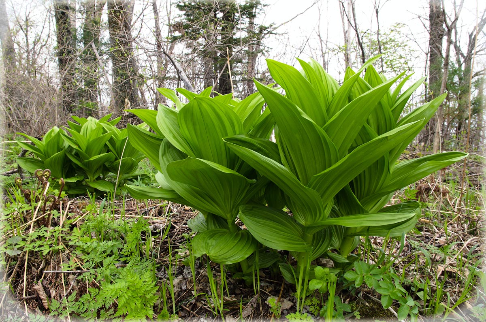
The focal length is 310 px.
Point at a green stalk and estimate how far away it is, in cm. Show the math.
Pixel: (301, 271)
Endpoints: (299, 312), (306, 233)
Apparent size = √((306 - 299)² + (312 - 233)²) = 79 px
True size ≈ 19.5 cm
Depth = focal length · true size / apparent size = 310 · 19.5 / 79 = 76.5 cm
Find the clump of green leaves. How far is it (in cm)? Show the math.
Pixel: (292, 168)
Endpoints: (126, 188), (464, 154)
Apparent size = √((464 - 126)² + (188 - 154)²) = 340 px
True size ≈ 81.0 cm
Depth = focal length · true size / apparent size = 310 · 81.0 / 340 = 73.9 cm
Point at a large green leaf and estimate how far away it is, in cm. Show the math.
Pixel: (358, 161)
Endpoints: (315, 190), (419, 121)
Apparent size = √((419 - 315)² + (190 - 121)²) = 125 px
True size ≈ 25.5 cm
Depth = focal length · true size / apparent size = 310 · 25.5 / 125 = 63.2 cm
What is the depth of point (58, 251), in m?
0.973
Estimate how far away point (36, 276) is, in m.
0.939
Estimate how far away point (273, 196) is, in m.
0.828
